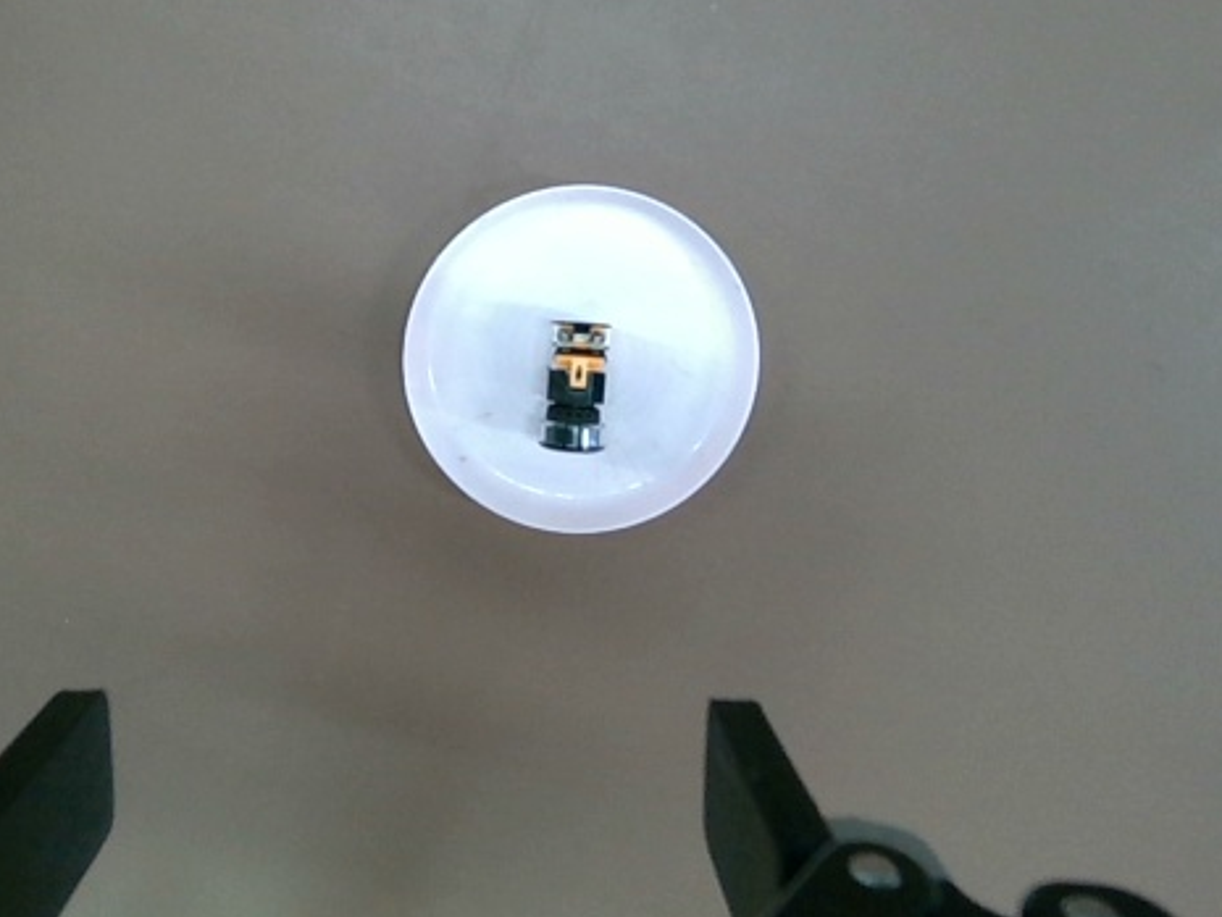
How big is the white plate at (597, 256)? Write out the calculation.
Actual size ≈ 18.5 cm
Opposite edges: (403, 359), (758, 359)
Size in pixels = 758 - 403 = 355 px
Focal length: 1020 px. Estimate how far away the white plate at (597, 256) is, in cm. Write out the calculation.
Depth = focal length × actual size / size in pixels = 1020 × 18.5 / 355 = 53.2 cm
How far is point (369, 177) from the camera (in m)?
0.533
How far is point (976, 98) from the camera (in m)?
0.514
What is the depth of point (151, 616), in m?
0.582
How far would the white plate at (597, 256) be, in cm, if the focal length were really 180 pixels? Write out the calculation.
Depth = focal length × actual size / size in pixels = 180 × 18.5 / 355 = 9.4 cm
